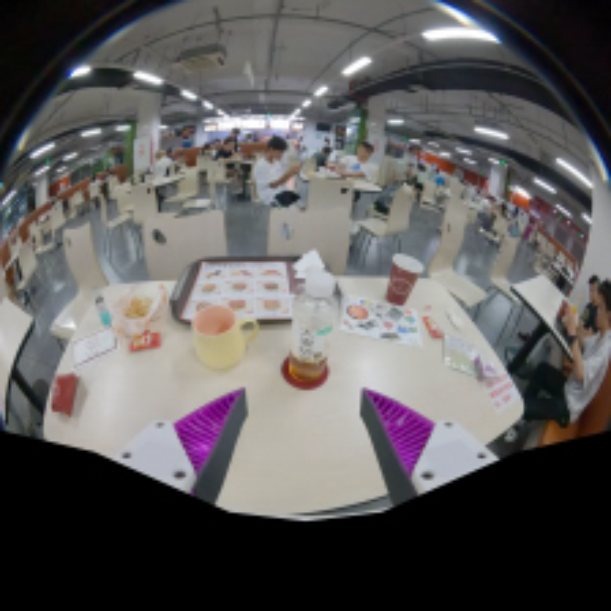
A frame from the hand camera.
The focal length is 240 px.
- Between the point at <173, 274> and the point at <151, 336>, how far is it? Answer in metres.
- ~0.469 metres.
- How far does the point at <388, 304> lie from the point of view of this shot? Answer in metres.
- ~0.643 metres.
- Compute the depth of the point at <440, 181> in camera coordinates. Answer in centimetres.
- ~492.9 centimetres.
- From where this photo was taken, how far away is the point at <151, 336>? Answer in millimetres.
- ~453 millimetres.
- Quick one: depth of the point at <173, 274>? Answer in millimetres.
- ~840 millimetres.
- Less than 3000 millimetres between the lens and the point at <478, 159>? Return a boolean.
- False
